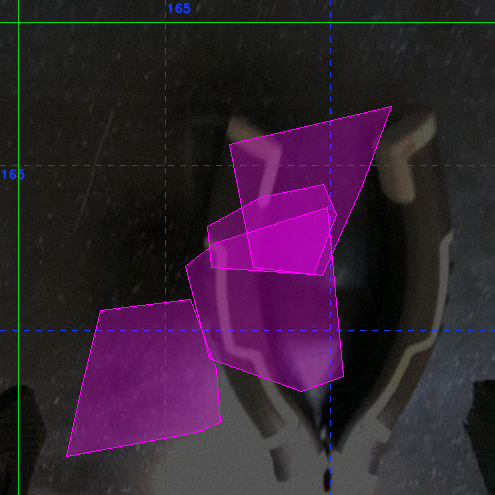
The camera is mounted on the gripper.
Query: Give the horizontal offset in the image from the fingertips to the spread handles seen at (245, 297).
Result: 1 mm to the left
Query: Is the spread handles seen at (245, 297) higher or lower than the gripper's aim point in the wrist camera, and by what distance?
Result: 21 mm up
